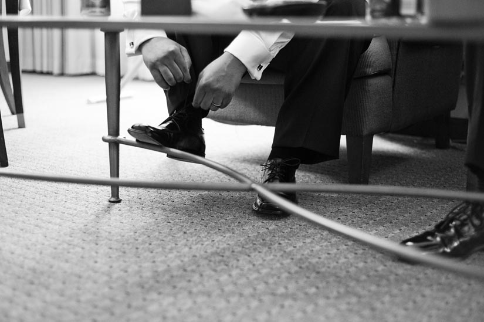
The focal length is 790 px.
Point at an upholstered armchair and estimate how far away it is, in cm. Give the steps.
Location: (372, 96)
Opposite edges: (210, 117), (458, 82)
Size in the image = √((458 − 210)² + (117 − 82)²) = 250 px
Actual size ≈ 78.7 cm
Depth = focal length × actual size / size in the image = 790 × 78.7 / 250 = 248.7 cm
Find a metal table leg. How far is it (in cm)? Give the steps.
Location: (113, 102)
Opposite edges: (112, 31), (114, 201)
Size in the image = √((114 − 112)² + (201 − 31)²) = 170 px
Actual size ≈ 44.1 cm
Depth = focal length × actual size / size in the image = 790 × 44.1 / 170 = 204.9 cm
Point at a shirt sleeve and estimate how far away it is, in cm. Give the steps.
Location: (258, 48)
Opposite edges: (236, 57), (293, 35)
Size in the image = √((293 − 236)² + (57 − 35)²) = 61 px
Actual size ≈ 16.0 cm
Depth = focal length × actual size / size in the image = 790 × 16.0 / 61 = 207.2 cm
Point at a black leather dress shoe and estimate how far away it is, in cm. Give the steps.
Location: (174, 132)
Opposite edges: (128, 131), (203, 134)
Size in the image = √((203 − 128)² + (134 − 131)²) = 75 px
Actual size ≈ 20.7 cm
Depth = focal length × actual size / size in the image = 790 × 20.7 / 75 = 218.0 cm
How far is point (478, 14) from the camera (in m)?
1.416
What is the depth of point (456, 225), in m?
1.836
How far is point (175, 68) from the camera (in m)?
2.094
